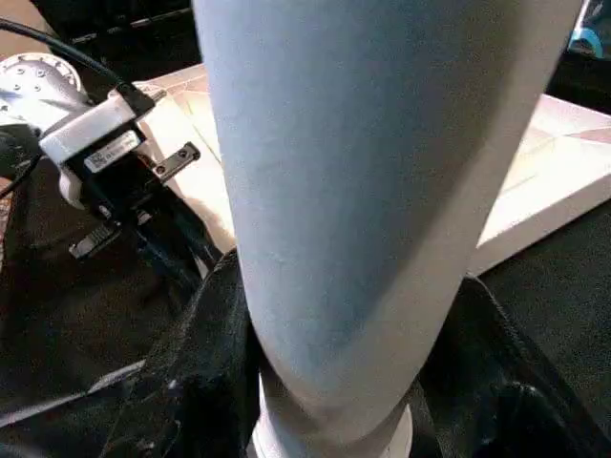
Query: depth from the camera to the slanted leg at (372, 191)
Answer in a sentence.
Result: From the lens, the slanted leg at (372, 191) is about 4.6 cm away.
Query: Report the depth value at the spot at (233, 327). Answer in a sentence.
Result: The depth of the spot at (233, 327) is 6.9 cm.
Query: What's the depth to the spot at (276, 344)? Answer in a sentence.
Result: The scene depth at the spot at (276, 344) is 7.1 cm.
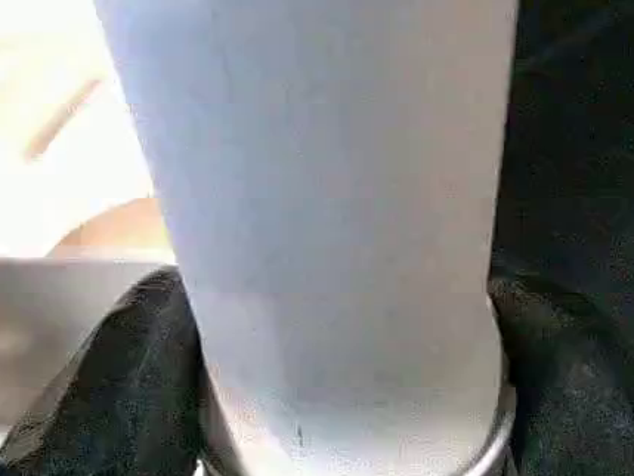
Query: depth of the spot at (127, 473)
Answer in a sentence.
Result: From the lens, the spot at (127, 473) is about 6.0 cm away.
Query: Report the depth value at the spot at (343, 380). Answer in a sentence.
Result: The depth of the spot at (343, 380) is 6.7 cm.
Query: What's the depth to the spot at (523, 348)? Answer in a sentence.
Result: The scene depth at the spot at (523, 348) is 8.1 cm.
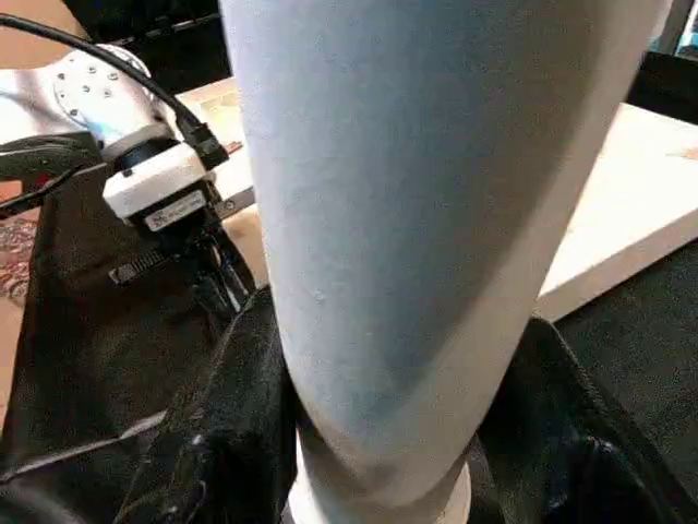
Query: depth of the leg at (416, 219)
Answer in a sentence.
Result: From the lens, the leg at (416, 219) is about 4.6 cm away.
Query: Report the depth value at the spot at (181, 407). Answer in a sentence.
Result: The depth of the spot at (181, 407) is 6.5 cm.
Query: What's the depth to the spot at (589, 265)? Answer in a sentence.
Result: The scene depth at the spot at (589, 265) is 26.6 cm.
